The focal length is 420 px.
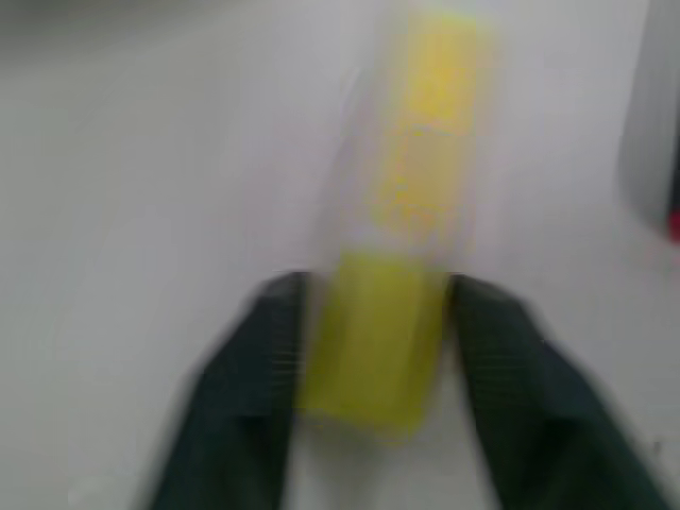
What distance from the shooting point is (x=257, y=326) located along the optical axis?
0.073m

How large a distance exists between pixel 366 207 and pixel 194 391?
0.052 metres

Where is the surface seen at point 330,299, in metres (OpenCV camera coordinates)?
(-0.001, 0.010, 0.090)

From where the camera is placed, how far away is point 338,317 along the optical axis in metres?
0.087

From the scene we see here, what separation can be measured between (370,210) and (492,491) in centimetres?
5.9

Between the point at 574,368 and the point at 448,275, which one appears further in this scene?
the point at 448,275

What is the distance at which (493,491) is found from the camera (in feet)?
0.238

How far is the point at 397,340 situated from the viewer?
8.5cm

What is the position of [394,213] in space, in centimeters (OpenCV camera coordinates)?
(1.3, -0.9, 9.2)

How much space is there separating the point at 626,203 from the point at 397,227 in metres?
0.060

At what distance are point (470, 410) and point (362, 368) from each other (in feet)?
0.071

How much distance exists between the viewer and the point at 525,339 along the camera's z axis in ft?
0.227

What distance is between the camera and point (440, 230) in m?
0.096

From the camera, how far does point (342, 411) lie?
0.276 ft

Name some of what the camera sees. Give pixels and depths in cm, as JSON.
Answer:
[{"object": "highlighter", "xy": [409, 223], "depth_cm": 9.2}]

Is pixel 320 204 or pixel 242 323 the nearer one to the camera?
pixel 242 323

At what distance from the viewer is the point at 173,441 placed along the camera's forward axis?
0.060 metres
